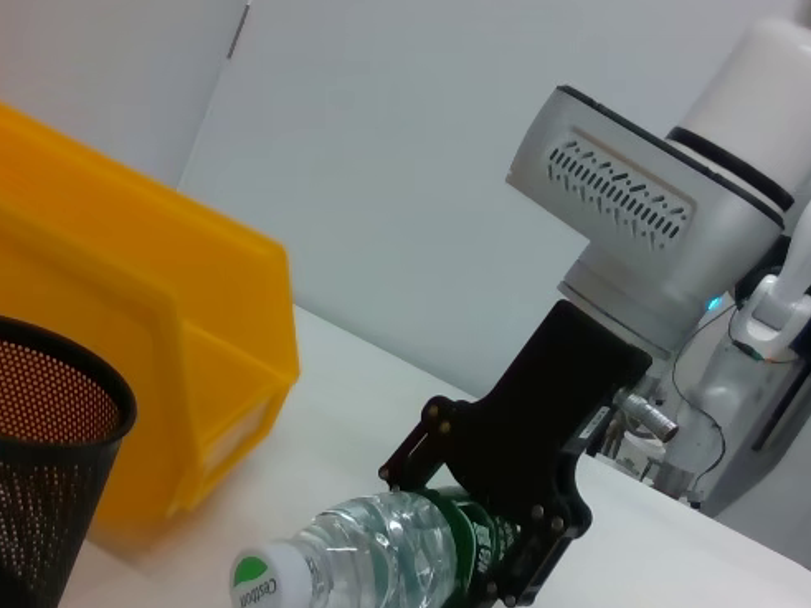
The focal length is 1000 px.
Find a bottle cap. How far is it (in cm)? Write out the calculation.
Location: (270, 579)
Edge pixels: (230, 593), (311, 577)
Size in pixels = √((311 − 230)² + (593 − 577)²) = 83 px
True size ≈ 3.1 cm
Depth = focal length × true size ÷ size in pixels = 1000 × 3.1 ÷ 83 = 37.3 cm
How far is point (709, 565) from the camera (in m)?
0.68
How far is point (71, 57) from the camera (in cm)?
60.5
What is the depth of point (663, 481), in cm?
181.4
